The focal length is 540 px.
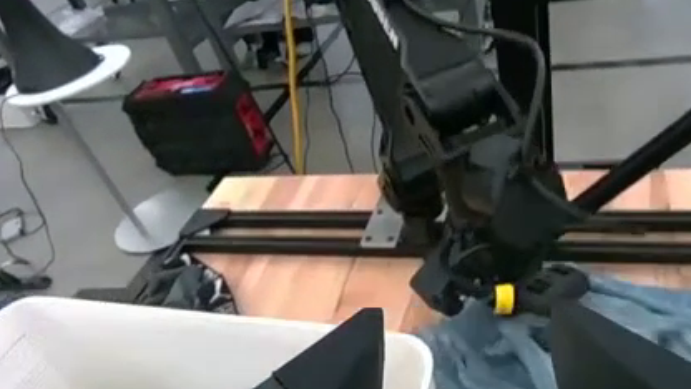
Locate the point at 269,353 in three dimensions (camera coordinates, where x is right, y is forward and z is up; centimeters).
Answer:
(-5.3, 38.9, -11.4)

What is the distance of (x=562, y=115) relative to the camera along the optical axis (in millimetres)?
2232

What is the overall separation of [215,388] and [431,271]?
203 mm

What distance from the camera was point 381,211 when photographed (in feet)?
2.503

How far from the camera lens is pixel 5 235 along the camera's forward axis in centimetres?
268.1

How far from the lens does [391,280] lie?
0.683 meters

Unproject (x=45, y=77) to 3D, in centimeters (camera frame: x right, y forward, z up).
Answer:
(-95.2, 191.2, 36.9)

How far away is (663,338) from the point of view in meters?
0.445

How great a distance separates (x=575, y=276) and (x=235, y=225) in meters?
0.563

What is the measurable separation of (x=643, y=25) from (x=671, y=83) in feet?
1.953

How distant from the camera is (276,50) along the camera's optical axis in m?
3.358

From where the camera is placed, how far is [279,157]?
2.570 metres

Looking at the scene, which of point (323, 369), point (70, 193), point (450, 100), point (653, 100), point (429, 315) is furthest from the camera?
point (70, 193)

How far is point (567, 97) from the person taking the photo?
2332 mm

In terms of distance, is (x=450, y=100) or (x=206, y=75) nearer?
(x=450, y=100)

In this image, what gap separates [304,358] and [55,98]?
202.7 cm

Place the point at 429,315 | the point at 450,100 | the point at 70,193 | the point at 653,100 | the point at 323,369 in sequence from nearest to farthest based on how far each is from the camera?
the point at 323,369
the point at 450,100
the point at 429,315
the point at 653,100
the point at 70,193

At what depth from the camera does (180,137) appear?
2483 millimetres

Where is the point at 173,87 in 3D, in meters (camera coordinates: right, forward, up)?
(-0.693, 2.373, 0.432)

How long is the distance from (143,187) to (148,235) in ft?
1.508

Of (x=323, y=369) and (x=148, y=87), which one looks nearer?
(x=323, y=369)

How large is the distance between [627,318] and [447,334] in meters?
0.177
